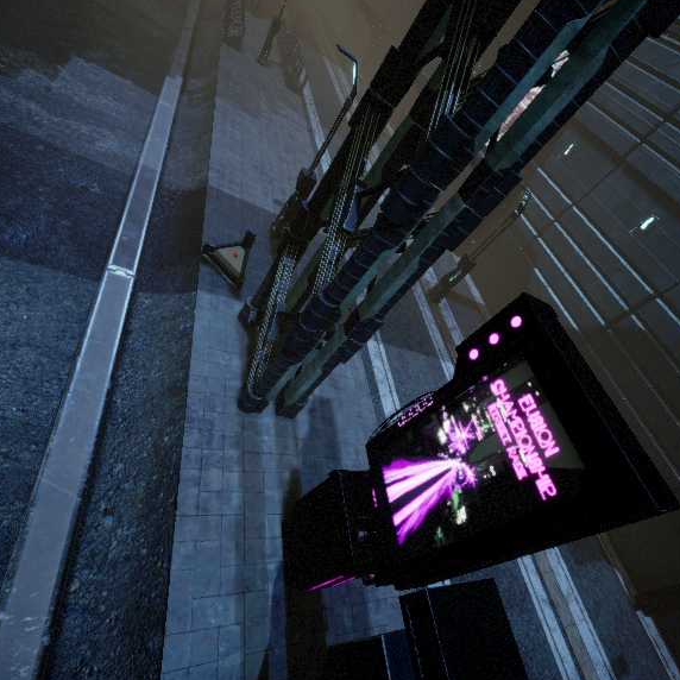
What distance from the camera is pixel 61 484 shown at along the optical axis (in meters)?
6.26

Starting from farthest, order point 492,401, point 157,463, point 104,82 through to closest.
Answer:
point 104,82, point 157,463, point 492,401

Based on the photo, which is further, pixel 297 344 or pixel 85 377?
pixel 85 377

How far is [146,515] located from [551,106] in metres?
8.54

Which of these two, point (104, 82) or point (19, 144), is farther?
point (104, 82)

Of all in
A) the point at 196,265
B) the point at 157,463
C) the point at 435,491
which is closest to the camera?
the point at 435,491

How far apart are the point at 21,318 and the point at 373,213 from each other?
15.3 meters

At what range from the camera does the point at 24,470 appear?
673cm

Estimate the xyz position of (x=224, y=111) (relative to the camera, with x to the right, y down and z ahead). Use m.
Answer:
(-5.08, -10.04, 17.27)

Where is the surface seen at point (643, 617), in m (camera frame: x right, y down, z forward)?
(9.64, 8.82, 11.48)

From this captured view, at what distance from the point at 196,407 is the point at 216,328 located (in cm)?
228

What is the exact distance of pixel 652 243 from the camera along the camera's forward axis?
14.4 metres

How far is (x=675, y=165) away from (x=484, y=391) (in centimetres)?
1670

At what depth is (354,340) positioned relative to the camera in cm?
707

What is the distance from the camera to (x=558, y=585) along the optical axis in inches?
405

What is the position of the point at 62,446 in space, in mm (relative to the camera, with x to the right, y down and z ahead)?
(-4718, 1827, 6595)

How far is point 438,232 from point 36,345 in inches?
327

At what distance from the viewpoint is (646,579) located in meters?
12.1

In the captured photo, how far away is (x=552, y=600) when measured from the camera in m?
9.86

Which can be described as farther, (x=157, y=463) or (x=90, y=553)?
(x=157, y=463)

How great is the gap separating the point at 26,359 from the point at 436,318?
13480 mm

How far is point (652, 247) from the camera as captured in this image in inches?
565

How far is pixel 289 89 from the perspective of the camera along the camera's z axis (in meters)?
24.3
